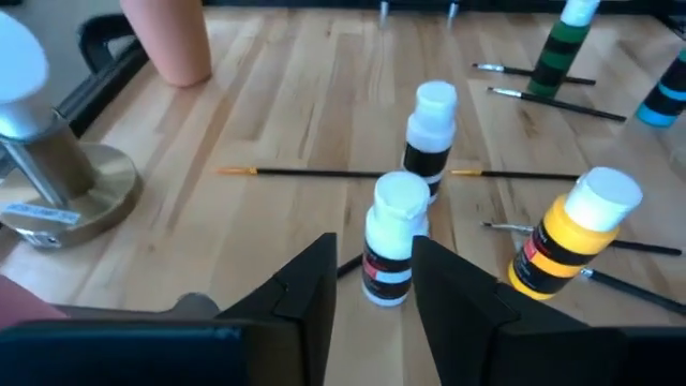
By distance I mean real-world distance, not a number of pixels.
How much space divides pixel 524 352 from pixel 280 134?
0.33 meters

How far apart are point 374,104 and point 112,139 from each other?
0.28 meters

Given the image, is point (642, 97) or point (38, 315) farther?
point (642, 97)

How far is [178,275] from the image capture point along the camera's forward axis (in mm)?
249

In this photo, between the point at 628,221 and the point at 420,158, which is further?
the point at 628,221

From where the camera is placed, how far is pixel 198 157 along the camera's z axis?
0.33 meters

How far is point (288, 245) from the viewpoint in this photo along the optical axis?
0.27 meters

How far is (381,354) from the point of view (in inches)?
8.37

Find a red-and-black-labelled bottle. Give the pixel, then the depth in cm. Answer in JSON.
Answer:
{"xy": [390, 241], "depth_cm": 17.7}

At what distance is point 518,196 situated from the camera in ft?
0.97

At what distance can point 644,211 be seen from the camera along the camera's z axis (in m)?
0.28

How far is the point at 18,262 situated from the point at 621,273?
44.1 centimetres

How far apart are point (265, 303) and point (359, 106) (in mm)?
340

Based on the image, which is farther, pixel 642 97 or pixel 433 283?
pixel 642 97

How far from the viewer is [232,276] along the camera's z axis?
24.8 centimetres

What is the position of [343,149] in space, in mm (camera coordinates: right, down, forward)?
(-2, -45, 336)

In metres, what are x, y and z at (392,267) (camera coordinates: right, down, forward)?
(0.026, 0.039, 0.191)

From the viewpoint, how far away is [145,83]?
0.42m
